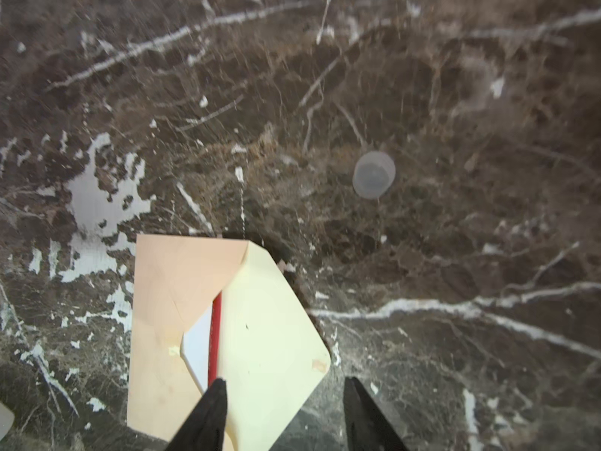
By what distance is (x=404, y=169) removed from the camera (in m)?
0.185

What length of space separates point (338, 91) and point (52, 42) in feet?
0.972

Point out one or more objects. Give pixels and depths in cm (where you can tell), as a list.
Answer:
- letter [198, 343]: 20.2 cm
- small clear cap [374, 174]

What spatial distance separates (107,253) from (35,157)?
130 millimetres

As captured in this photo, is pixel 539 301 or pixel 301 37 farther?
pixel 301 37

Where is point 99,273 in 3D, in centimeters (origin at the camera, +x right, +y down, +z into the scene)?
(-19.0, 4.2, 22.5)

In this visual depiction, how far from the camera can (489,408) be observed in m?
0.173

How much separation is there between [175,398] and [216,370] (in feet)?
0.144

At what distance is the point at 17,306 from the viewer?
0.241 meters

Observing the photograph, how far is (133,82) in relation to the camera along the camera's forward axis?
0.735 feet

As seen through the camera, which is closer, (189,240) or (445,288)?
(445,288)

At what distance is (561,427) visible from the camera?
0.549 feet

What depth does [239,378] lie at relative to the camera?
0.658 feet

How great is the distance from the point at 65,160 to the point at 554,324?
16.31 inches

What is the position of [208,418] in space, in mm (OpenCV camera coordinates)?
(-26, 50, 68)

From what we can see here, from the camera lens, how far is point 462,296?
17.7 cm

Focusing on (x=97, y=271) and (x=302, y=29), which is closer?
(x=302, y=29)

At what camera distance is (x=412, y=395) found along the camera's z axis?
18.1 cm
